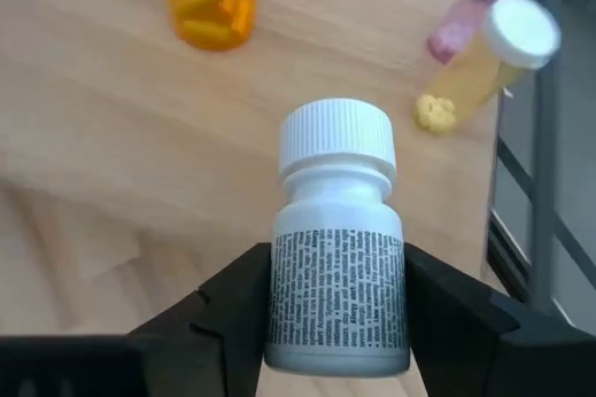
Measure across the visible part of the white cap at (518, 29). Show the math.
Real size ≈ 2.6 cm
Endpoints: (490, 9), (551, 54)
Size in the image = √((551 - 490)² + (54 - 9)²) = 76 px
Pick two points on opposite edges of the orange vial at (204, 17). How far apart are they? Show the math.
Real size ≈ 3.6 cm
Endpoints: (171, 17), (253, 17)
Size in the image = 253 - 171 = 82 px
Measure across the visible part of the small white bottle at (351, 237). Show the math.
Real size ≈ 3.2 cm
Endpoints: (274, 234), (402, 240)
Size in the image = √((402 - 274)² + (240 - 234)²) = 128 px
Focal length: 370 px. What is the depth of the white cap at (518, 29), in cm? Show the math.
Distance from the camera = focal length × real size / size in the image = 370 × 2.6 / 76 = 12.7 cm
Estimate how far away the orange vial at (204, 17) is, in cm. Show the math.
Distance from the camera = focal length × real size / size in the image = 370 × 3.6 / 82 = 16.2 cm
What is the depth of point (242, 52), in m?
0.174
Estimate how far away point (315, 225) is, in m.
0.086
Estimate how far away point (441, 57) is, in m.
0.198
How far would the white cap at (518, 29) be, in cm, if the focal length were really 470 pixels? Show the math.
Distance from the camera = focal length × real size / size in the image = 470 × 2.6 / 76 = 16.1 cm
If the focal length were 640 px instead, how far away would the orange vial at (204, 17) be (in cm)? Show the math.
Distance from the camera = focal length × real size / size in the image = 640 × 3.6 / 82 = 28.1 cm
